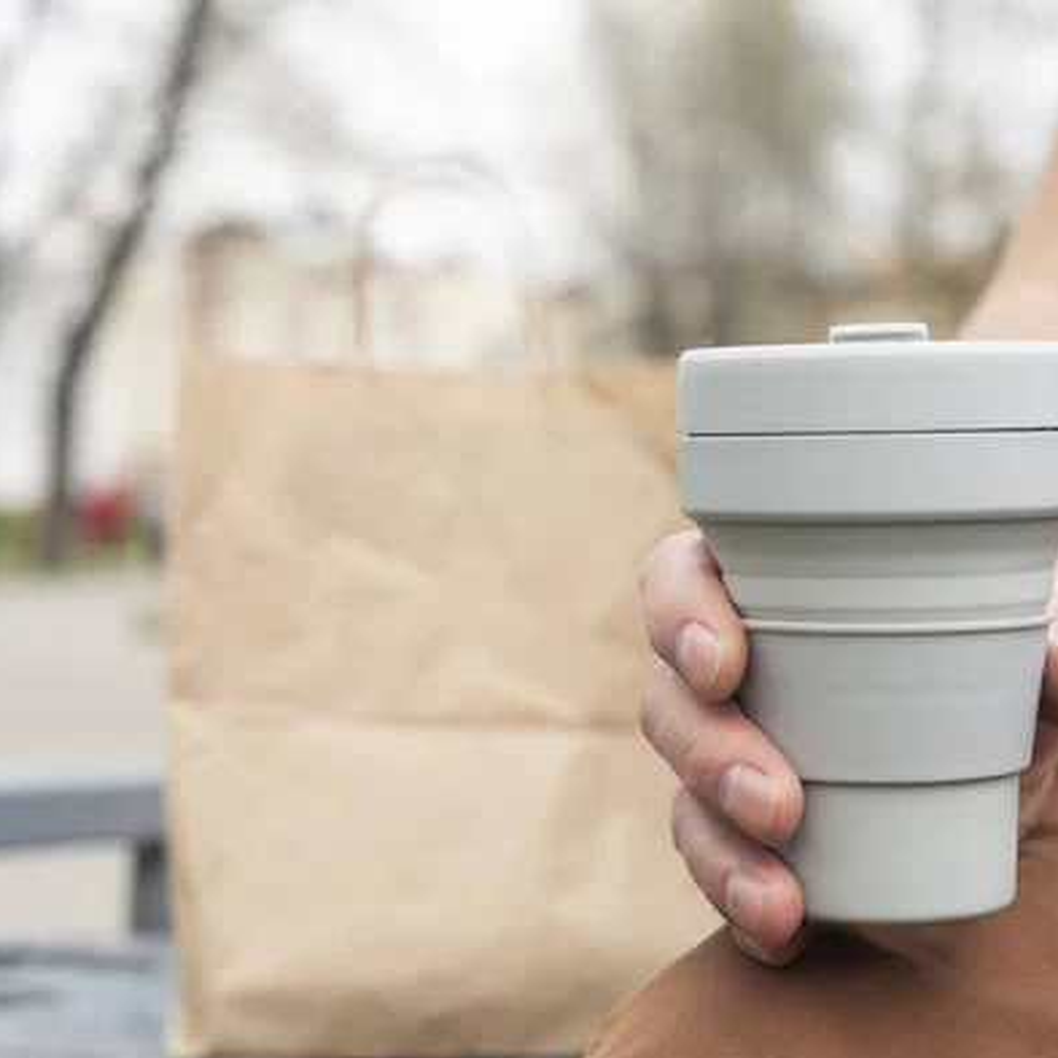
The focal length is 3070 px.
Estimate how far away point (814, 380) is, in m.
0.688
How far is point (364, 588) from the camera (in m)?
1.207
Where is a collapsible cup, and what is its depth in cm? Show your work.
Position in the image: (895, 588)
Opposite edges: (873, 329), (916, 922)
Size in pixels = √((916 − 873)² + (922 − 329)²) = 595 px
Physical size ≈ 13.6 cm
Distance from the camera = focal length × physical size ÷ size in pixels = 3070 × 13.6 ÷ 595 = 70.2 cm
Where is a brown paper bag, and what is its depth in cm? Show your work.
Position in the image: (415, 712)
Opposite edges: (410, 1056), (421, 372)
Size in pixels = √((421 − 410)² + (1056 − 372)²) = 684 px
Physical size ≈ 26.7 cm
Distance from the camera = focal length × physical size ÷ size in pixels = 3070 × 26.7 ÷ 684 = 119.8 cm
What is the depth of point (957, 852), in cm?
71.3
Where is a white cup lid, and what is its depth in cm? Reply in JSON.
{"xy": [884, 383], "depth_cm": 68.4}
